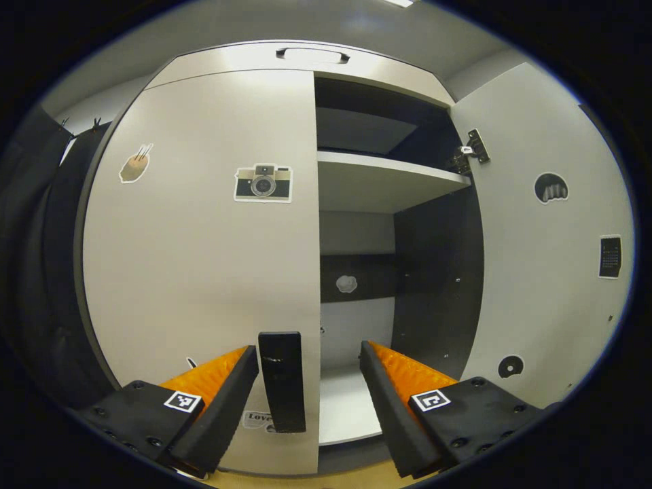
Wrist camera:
The z-distance from the camera to the spot at <278, 120> is 18.1 centimeters.
The depth of the spot at <407, 396> is 7.3 centimeters.
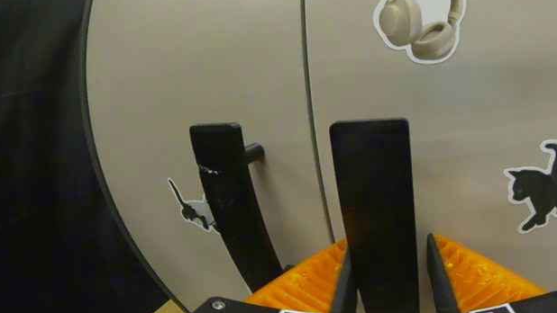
The z-distance from the camera to the spot at <395, 228> is 11.2 centimeters.
The depth of the spot at <369, 10> is 11.7 centimeters.
